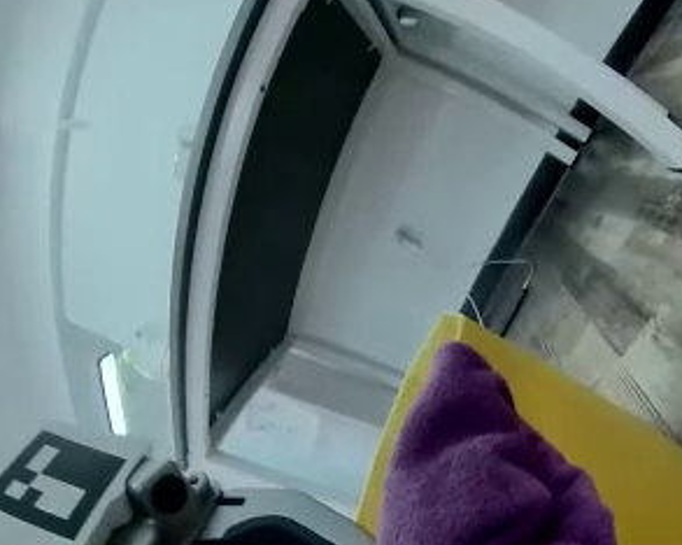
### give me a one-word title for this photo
cloth

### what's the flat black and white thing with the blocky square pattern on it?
a fiducial marker tag

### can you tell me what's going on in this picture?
a tilted view from a robot or hand-held gripper camera shows a soft fabric item against something flat and brightly colored, with a pale wall and a wood-look floor behind.

### Which is closer to the camera if you compare the point near x=415, y=150 and the purple cloth near x=485, y=473?
The purple cloth.

### Estimate how far from the lens the spot at x=648, y=166 is.
1.9 ft.

